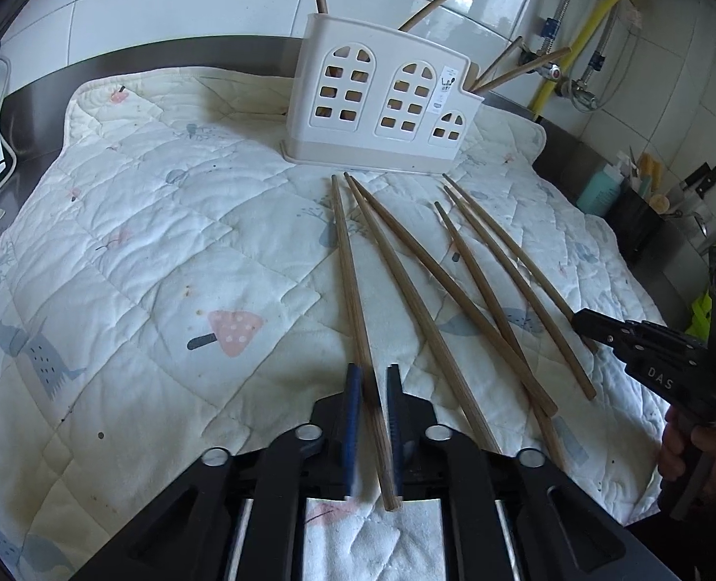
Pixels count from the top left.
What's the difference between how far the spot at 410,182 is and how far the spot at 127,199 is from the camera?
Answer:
10.7 centimetres.
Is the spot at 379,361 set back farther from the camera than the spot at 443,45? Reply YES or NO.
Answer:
NO.
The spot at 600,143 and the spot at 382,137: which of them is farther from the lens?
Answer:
The spot at 600,143.
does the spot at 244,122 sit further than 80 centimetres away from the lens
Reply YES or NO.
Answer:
NO.
